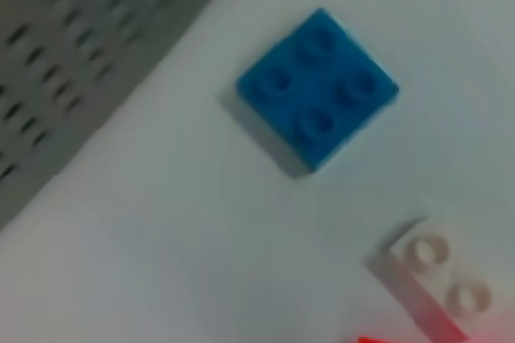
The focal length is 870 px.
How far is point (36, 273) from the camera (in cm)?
22.5
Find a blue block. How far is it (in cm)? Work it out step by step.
Location: (317, 89)
Opposite edges: (276, 44), (356, 130)
Size in the image = √((356 − 276)² + (130 − 44)²) = 117 px
Physical size ≈ 3.1 cm
Distance from the camera = focal length × physical size / size in the image = 870 × 3.1 / 117 = 23.1 cm
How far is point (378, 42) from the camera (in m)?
0.24
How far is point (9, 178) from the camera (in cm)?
19.2
